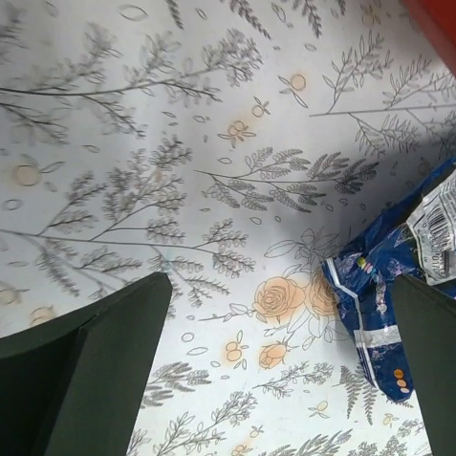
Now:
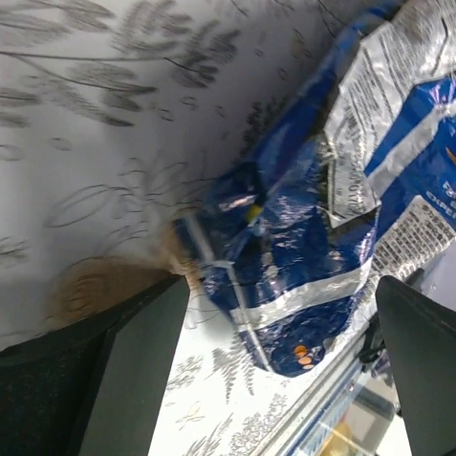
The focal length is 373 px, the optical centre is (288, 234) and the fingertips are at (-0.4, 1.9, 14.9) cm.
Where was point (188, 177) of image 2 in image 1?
[339, 243]
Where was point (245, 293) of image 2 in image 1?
[363, 319]
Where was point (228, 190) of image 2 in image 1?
[349, 249]
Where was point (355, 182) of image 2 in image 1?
[435, 254]
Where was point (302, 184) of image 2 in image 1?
[401, 251]
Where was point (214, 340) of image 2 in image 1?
[343, 358]
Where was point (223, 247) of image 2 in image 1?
[344, 278]
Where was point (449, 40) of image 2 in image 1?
out of view
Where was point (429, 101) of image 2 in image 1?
out of view
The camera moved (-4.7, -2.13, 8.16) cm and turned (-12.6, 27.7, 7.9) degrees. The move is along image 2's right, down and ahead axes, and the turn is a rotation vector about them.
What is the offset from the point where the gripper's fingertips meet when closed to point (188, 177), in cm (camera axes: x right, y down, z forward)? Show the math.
Match in image 1: (339, 243)
Lens distortion: small
Without the rotation = (339, 243) rotated by (12.6, -27.7, -7.9) degrees = (146, 162)
Parallax in x = 146 - 188 = -42 px
Pixels from centre = 146 - 288 = -142 px
Depth = (focal length * move right - pixels from centre * move ahead) / parallax = (373 * (-4.7) - (-142) * 8.16) / (-42) = (-1753.1 - (-1158.72)) / (-42) = -594.38 / (-42) = 14.2 cm
Right of the camera = (x - centre x) * depth / focal length = (188 - 288) * 14.2 / 373 = -3.8 cm
Down from the camera = (y - centre y) * depth / focal length = (177 - 234) * 14.2 / 373 = -2.2 cm
Offset = (right, down, depth) - fingertips = (-3.8, -2.2, 14.2) - (-0.4, 1.9, 14.9) = (-3.4, -4.1, -0.7) cm
Between the fingers? no
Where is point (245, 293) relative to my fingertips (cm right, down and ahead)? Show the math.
Match in image 1: (363, 319)
Lens distortion: small
Without the rotation = (363, 319) rotated by (12.6, -27.7, -7.9) degrees = (184, 237)
Parallax in x = 184 - 245 = -61 px
Pixels from centre = 184 - 288 = -104 px
Depth = (focal length * move right - pixels from centre * move ahead) / parallax = (373 * (-4.7) - (-104) * 8.16) / (-61) = (-1753.1 - (-848.64)) / (-61) = -904.46 / (-61) = 14.8 cm
Right of the camera = (x - centre x) * depth / focal length = (245 - 288) * 14.8 / 373 = -1.7 cm
Down from the camera = (y - centre y) * depth / focal length = (293 - 234) * 14.8 / 373 = 2.3 cm
Offset = (right, down, depth) - fingertips = (-1.7, 2.3, 14.8) - (-0.4, 1.9, 14.9) = (-1.3, 0.4, -0.1) cm
Between the fingers? yes
